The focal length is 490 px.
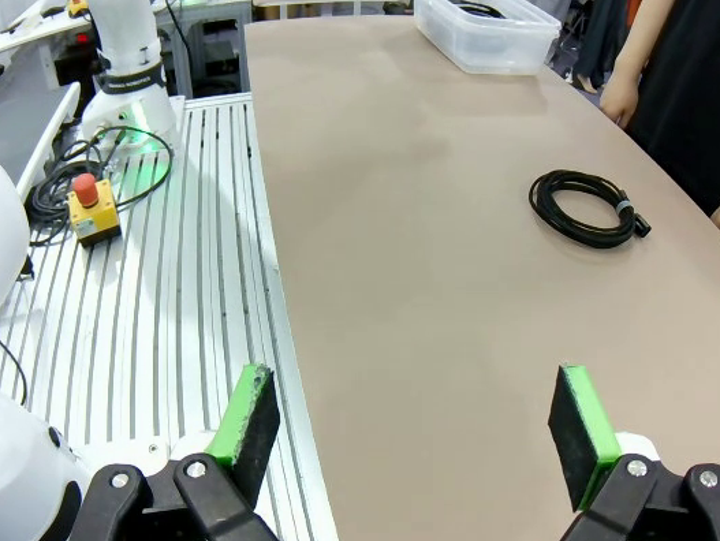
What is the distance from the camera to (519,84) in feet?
2.74

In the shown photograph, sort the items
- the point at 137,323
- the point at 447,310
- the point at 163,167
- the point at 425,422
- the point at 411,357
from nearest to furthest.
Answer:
the point at 425,422
the point at 411,357
the point at 447,310
the point at 137,323
the point at 163,167

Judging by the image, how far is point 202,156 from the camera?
0.88 m

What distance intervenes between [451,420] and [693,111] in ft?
2.36

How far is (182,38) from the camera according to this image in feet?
5.74

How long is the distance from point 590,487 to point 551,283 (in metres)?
0.41

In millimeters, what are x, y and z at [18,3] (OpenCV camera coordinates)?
(-2191, -1713, 2263)

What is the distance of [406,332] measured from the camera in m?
0.43

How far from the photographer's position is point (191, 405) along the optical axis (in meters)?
0.53

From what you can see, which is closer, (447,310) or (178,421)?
(447,310)

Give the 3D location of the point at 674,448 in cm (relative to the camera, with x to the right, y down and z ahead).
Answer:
(27.0, 15.2, 34.6)

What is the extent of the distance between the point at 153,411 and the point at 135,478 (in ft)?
1.59

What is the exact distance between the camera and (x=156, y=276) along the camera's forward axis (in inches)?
26.30

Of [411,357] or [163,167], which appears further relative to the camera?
[163,167]

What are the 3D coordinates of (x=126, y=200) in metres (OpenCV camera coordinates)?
(-0.406, -0.125, 0.790)

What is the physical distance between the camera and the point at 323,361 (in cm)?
40.6

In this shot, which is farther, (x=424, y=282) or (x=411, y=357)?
(x=424, y=282)

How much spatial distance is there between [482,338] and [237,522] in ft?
1.23

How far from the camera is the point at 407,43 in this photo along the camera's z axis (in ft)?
3.11

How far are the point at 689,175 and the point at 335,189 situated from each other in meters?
0.65

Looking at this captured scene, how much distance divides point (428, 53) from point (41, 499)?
935 millimetres

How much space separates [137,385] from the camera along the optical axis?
21.35 inches

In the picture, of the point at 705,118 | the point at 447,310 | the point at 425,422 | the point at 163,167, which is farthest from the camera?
the point at 163,167
